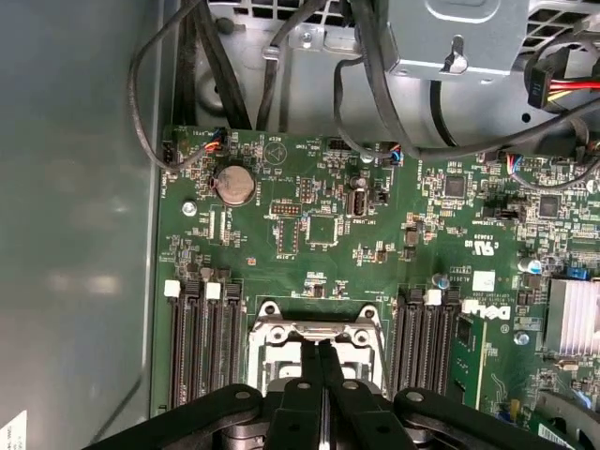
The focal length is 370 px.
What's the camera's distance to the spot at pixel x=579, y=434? 17.4 cm from the camera.
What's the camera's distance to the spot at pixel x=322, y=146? 20.6 cm from the camera.
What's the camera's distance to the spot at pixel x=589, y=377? 22.6 cm from the camera.
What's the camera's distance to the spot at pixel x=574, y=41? 20.1 cm from the camera.
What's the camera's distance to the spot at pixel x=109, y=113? 14.4 cm from the camera.
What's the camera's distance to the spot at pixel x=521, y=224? 21.7 cm from the camera.
